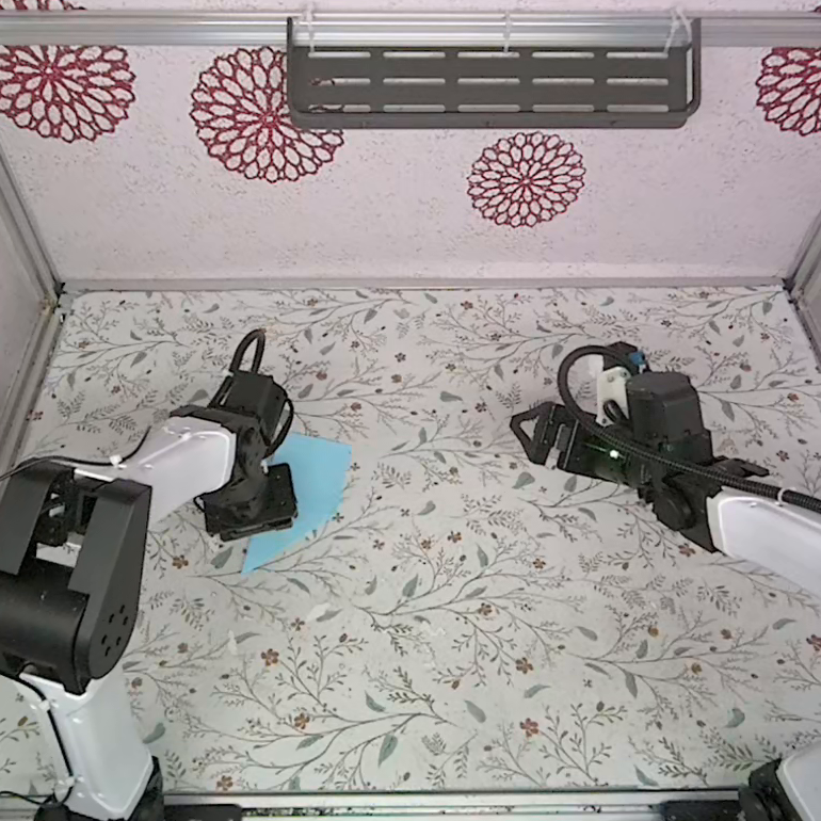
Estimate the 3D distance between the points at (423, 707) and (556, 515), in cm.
28.6
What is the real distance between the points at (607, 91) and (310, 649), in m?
0.737
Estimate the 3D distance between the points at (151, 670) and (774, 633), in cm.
69.2
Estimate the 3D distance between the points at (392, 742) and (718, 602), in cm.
40.5
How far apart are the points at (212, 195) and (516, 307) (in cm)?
48.3
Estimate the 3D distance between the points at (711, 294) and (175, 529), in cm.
86.6
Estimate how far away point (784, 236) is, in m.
1.232
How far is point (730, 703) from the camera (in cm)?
84.5
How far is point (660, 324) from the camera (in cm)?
119.7
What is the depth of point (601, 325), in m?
1.196
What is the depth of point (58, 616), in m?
0.495
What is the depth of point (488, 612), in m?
0.908
